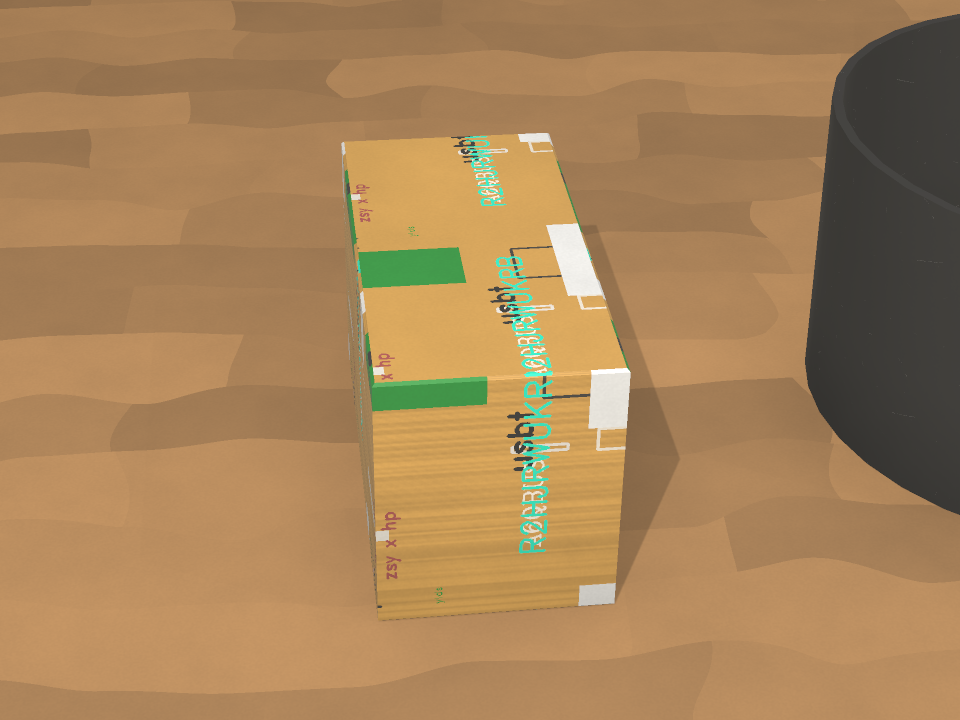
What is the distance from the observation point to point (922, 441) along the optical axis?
1.685ft

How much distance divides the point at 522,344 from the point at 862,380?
0.130 meters

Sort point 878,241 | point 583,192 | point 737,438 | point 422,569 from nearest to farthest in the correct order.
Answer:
point 422,569 → point 878,241 → point 737,438 → point 583,192

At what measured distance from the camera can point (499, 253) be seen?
48.6cm

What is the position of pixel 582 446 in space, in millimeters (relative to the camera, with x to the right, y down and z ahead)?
(26, 22, 450)

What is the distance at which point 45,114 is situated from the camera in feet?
2.394

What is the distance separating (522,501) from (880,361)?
126 mm

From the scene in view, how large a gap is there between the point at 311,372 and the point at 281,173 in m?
0.140

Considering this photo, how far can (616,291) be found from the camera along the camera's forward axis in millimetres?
618

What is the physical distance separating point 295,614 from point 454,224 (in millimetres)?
117

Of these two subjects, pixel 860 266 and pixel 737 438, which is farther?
pixel 737 438

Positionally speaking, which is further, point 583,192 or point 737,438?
point 583,192

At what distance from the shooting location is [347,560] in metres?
0.496

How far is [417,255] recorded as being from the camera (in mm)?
484

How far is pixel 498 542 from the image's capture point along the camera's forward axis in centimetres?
46.4

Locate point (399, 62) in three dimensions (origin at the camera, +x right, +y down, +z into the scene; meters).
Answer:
(-0.035, -0.130, 0.777)

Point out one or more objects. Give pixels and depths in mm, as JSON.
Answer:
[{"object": "box", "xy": [481, 378], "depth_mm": 435}]

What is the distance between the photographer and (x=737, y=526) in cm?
51.1
